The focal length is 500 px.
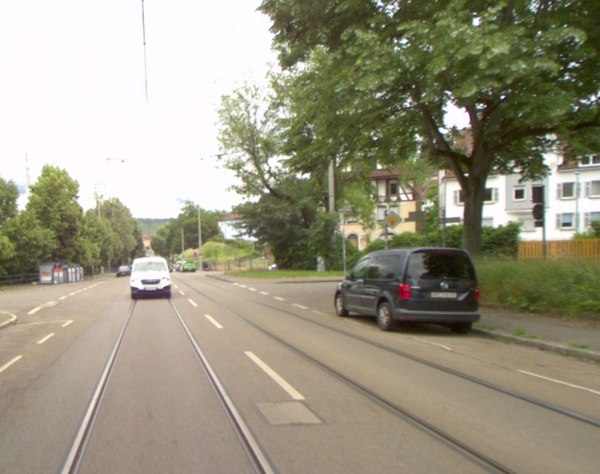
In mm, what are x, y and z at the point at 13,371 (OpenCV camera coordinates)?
(-4656, 2208, 7115)

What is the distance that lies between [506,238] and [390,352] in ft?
77.9

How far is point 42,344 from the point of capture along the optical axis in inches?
383

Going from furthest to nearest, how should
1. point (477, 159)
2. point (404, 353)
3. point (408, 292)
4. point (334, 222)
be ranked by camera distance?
point (334, 222), point (477, 159), point (408, 292), point (404, 353)

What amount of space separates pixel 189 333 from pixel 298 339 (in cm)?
258

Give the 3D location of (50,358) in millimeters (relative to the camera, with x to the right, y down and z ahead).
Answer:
(-4508, 2219, 8120)

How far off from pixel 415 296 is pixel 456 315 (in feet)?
2.81

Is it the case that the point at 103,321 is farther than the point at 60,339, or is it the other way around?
the point at 103,321

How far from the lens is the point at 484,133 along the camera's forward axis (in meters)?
21.0

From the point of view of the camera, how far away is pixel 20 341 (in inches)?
399

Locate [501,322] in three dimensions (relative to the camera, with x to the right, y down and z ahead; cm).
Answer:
(439, 208, 1364)

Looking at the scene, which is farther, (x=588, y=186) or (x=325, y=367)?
(x=588, y=186)

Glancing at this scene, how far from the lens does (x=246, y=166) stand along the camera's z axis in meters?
41.9

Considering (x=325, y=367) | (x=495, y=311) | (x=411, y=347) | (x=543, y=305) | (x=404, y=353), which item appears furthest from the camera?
(x=495, y=311)

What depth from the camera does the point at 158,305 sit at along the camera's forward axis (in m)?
18.7

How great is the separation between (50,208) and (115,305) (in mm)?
33923

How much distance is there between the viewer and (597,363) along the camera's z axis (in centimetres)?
925

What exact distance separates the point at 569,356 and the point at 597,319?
2939 millimetres

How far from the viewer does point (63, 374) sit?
6.96 meters

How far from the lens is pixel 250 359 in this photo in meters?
8.51

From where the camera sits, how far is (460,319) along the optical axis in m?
11.2

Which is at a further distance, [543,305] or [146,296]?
[146,296]

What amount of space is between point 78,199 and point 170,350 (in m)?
51.9
